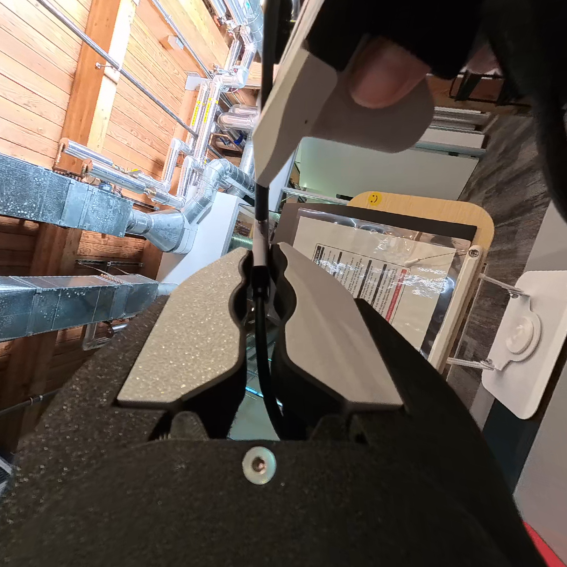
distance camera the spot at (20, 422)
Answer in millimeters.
2229 mm
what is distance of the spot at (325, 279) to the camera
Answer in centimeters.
10.5 cm
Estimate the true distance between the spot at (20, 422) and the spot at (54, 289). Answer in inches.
54.5 in
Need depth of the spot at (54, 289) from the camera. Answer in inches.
67.7 in
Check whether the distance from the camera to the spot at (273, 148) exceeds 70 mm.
yes
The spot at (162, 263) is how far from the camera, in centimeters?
325.1 cm
